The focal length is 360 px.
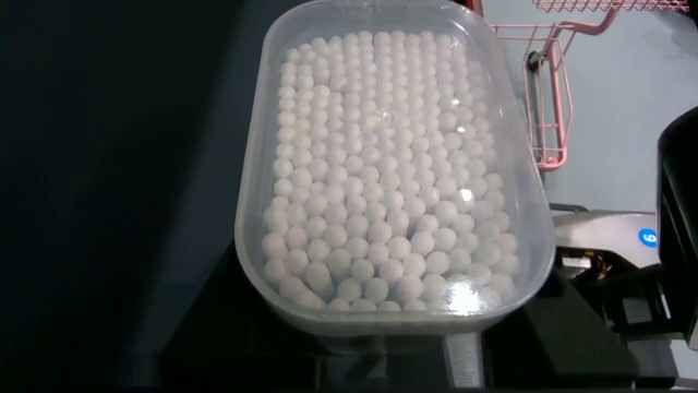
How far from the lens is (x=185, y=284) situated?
15.2 cm

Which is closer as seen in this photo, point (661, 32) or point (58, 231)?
point (58, 231)

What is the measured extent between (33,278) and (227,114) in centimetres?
11.2

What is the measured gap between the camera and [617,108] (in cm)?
129.3

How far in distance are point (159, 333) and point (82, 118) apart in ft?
0.408

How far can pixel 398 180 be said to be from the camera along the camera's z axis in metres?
0.104

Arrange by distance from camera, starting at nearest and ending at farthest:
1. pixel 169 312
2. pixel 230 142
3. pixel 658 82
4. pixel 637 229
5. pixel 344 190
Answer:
pixel 344 190 < pixel 169 312 < pixel 230 142 < pixel 637 229 < pixel 658 82

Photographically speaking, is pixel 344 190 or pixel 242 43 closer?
pixel 344 190

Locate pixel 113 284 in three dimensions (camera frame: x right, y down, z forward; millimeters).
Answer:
(-97, 34, 149)

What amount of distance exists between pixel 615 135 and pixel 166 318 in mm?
1514

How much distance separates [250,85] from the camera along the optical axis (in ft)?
0.651

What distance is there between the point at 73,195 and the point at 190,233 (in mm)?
60

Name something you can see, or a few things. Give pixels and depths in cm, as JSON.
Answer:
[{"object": "tub", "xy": [388, 164], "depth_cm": 10.7}]

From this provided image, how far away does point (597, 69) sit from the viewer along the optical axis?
54.28 inches

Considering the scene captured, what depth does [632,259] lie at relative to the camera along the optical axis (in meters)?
0.780

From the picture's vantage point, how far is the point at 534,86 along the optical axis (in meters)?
1.294

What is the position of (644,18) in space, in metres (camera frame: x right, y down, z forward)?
(1.294, -0.808, 1.544)

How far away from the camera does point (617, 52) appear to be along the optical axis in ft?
4.709
